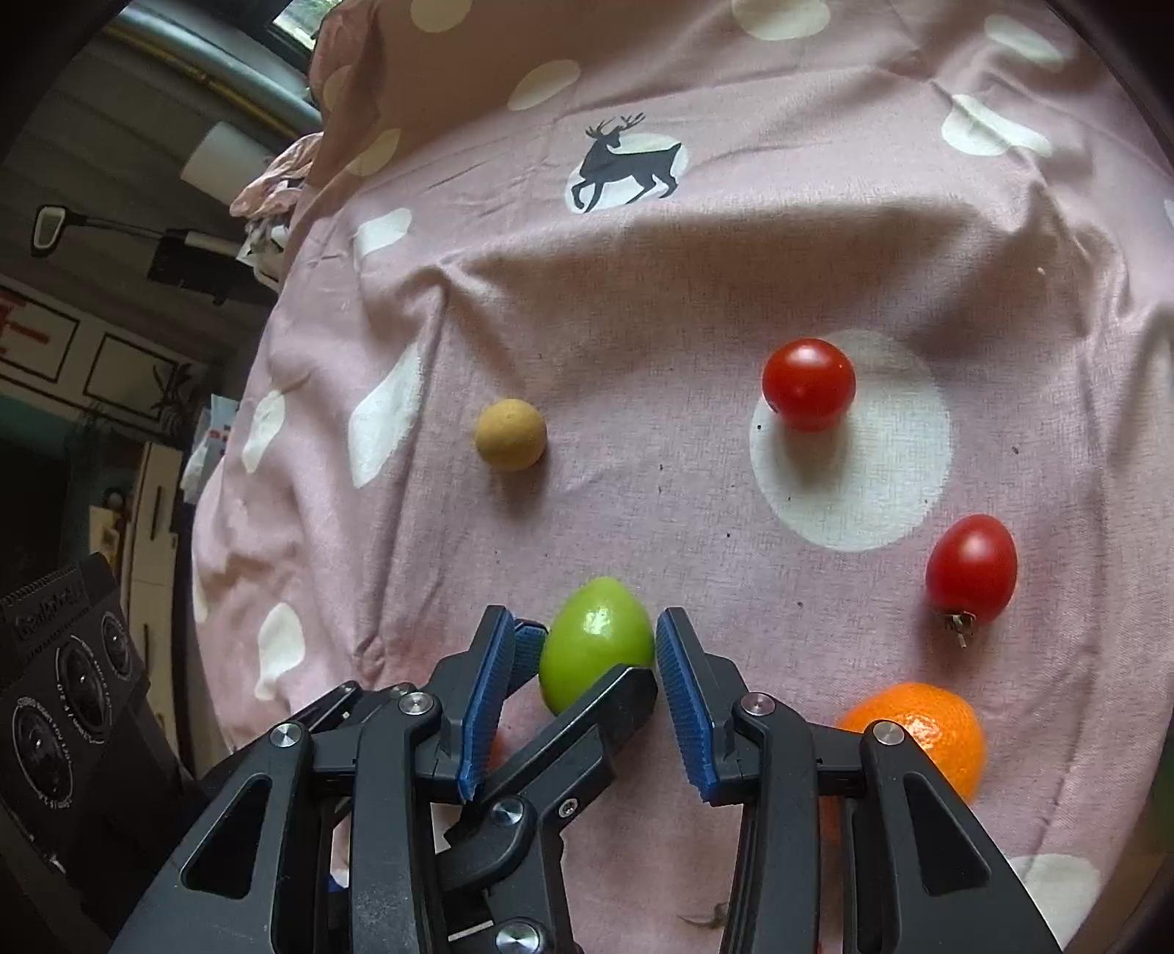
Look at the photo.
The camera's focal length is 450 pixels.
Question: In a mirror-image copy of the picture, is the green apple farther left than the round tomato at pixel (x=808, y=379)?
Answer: no

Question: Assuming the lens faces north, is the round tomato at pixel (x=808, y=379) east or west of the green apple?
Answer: east

